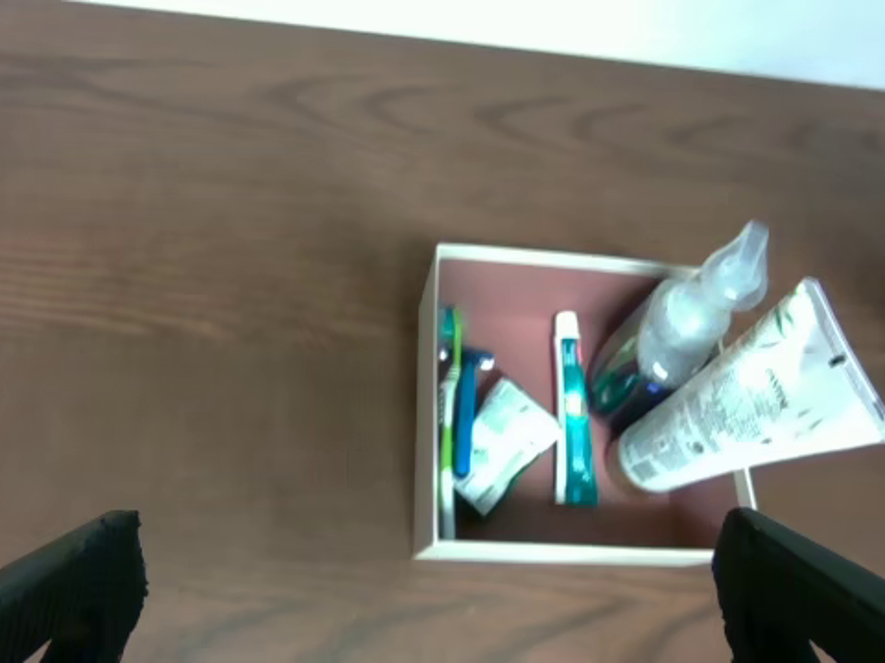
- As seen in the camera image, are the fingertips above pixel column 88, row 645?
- yes
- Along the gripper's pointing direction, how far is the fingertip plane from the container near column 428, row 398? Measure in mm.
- 254 mm
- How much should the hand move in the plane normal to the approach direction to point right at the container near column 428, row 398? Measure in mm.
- right by 6 mm, then down by 134 mm
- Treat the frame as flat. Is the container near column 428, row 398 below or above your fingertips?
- above
